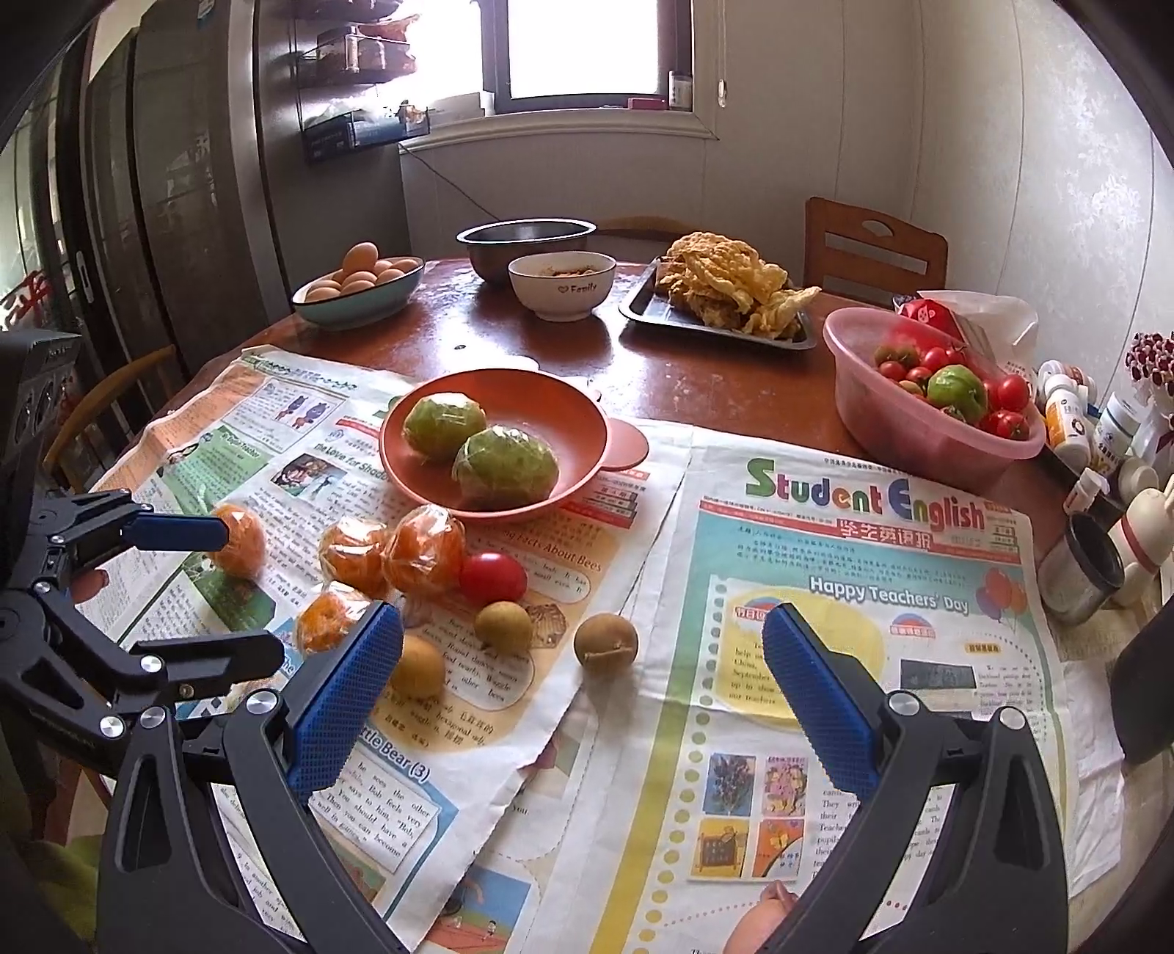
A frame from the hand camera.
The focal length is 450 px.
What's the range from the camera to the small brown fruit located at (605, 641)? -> 168 millimetres.
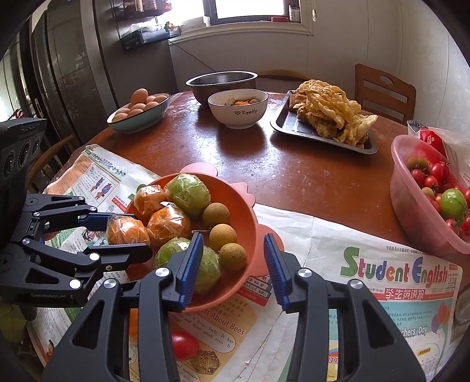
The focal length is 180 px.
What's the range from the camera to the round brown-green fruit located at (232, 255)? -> 135 millimetres.
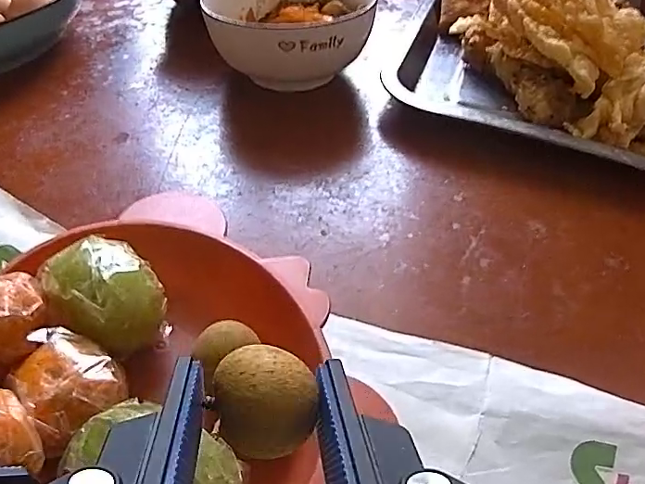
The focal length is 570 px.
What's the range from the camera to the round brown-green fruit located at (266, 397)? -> 109 millimetres.
